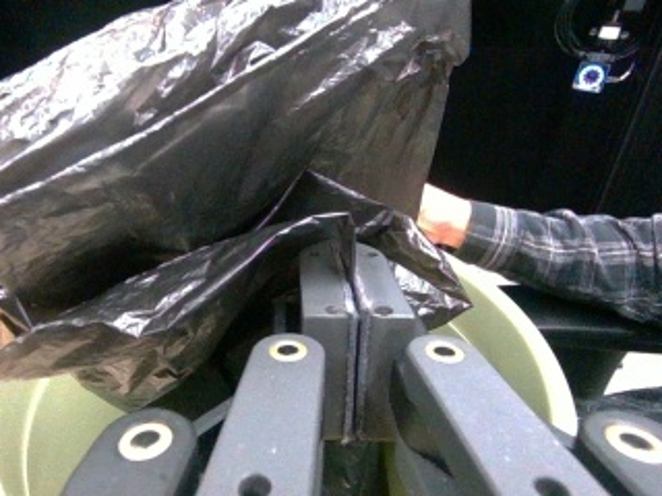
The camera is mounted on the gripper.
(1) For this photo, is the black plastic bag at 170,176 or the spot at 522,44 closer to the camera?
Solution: The black plastic bag at 170,176.
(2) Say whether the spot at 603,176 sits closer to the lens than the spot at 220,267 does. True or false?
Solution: False.
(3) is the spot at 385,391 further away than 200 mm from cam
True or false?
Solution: False.
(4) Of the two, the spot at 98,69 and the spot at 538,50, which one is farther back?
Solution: The spot at 538,50.
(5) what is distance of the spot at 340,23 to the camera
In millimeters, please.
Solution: 99 mm.
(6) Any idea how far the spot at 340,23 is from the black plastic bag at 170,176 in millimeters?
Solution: 50 mm.
